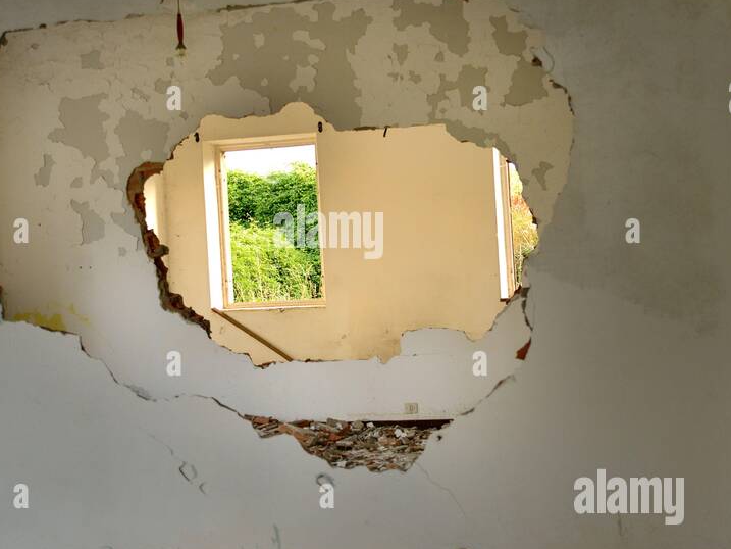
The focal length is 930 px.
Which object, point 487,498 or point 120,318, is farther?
point 120,318

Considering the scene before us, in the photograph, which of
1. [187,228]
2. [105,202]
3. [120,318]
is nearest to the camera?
[105,202]

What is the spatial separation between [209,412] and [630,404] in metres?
1.67

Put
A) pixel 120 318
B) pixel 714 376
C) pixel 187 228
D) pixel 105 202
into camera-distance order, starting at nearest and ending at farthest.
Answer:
pixel 714 376 < pixel 105 202 < pixel 120 318 < pixel 187 228

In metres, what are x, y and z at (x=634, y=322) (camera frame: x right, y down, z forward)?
(1.01, 0.18, 3.56)

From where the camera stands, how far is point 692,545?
3.51m

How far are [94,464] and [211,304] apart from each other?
393 cm

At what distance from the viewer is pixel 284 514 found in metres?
3.78

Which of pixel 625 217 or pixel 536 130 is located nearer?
pixel 625 217

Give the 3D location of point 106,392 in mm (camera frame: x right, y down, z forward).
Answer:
(-1093, 497, 3890)

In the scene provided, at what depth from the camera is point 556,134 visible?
4.55 m

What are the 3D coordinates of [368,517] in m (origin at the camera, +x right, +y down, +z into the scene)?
(0.01, 0.97, 3.72)

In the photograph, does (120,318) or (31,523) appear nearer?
(31,523)

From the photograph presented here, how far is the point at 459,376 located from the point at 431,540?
237cm

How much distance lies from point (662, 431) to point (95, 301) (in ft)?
10.1

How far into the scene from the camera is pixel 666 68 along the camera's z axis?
3527mm

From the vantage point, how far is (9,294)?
5.32 m

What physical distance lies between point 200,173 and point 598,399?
484 centimetres

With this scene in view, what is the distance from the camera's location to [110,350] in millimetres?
5209

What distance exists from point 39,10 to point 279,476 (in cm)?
220

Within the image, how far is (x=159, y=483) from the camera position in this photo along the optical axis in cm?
385

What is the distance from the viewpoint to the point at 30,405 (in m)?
3.91

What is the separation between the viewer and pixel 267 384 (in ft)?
18.9
